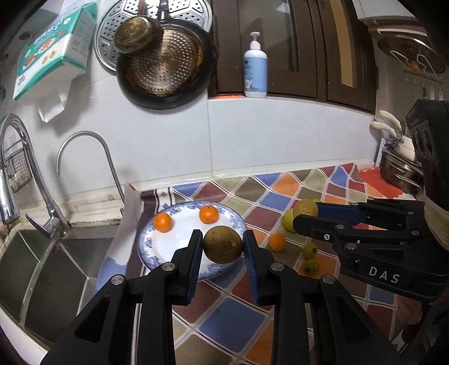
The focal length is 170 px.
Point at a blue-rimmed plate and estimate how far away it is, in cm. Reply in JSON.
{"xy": [156, 247], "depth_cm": 30.6}
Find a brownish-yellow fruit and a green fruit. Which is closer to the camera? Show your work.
Brownish-yellow fruit: pixel (222, 243), depth ≈ 11.0 cm
Green fruit: pixel (287, 219), depth ≈ 31.8 cm
Depths: 11.0 < 31.8
Closer: brownish-yellow fruit
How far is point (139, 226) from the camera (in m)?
0.359
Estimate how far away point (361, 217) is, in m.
0.116
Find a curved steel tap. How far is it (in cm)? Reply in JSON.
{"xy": [91, 133], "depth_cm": 24.4}
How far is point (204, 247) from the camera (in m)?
0.117
